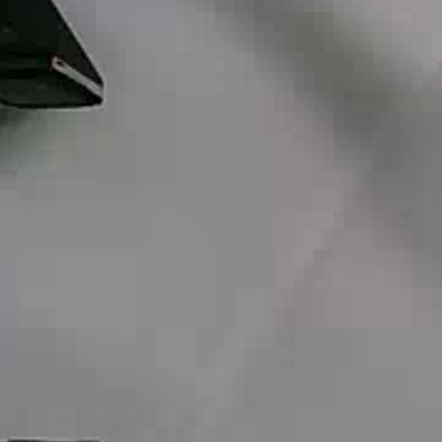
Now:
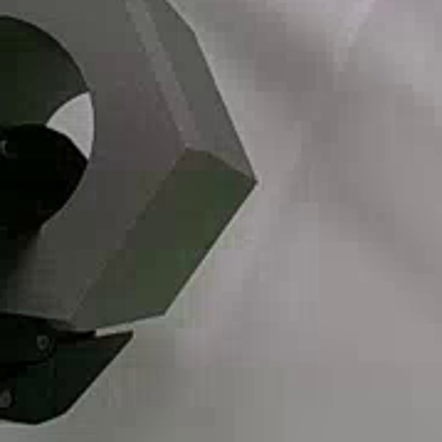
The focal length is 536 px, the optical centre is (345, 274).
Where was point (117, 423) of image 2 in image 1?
[174, 394]
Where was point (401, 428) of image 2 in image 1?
[415, 433]
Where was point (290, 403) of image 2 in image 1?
[319, 398]
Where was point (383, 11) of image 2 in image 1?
out of view
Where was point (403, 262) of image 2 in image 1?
out of view
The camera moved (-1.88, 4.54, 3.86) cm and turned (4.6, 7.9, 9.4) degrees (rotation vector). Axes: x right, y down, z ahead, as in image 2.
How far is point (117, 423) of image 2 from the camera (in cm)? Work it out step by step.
Same point in image 1: (174, 394)
Lens distortion: small
Without the rotation = (174, 394) rotated by (-4.6, -7.9, -9.4) degrees = (111, 483)
Shift in y = 483 - 423 = 60 px
Pixels from centre = 483 - 274 = 209 px
Depth = (focal length * move down - pixels from centre * move ahead) / shift = (536 * 4.54 - 209 * 3.86) / 60 = (2433.44 - 806.74) / 60 = 1626.7 / 60 = 27.1 cm
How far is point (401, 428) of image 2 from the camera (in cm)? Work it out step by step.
Same point in image 1: (415, 433)
Lens distortion: small
Without the rotation = (415, 433) rotated by (-4.6, -7.9, -9.4) degrees = (371, 471)
Shift in y = 471 - 428 = 43 px
Pixels from centre = 471 - 274 = 197 px
Depth = (focal length * move down - pixels from centre * move ahead) / shift = (536 * 4.54 - 197 * 3.86) / 43 = (2433.44 - 760.42) / 43 = 1673.02 / 43 = 38.9 cm
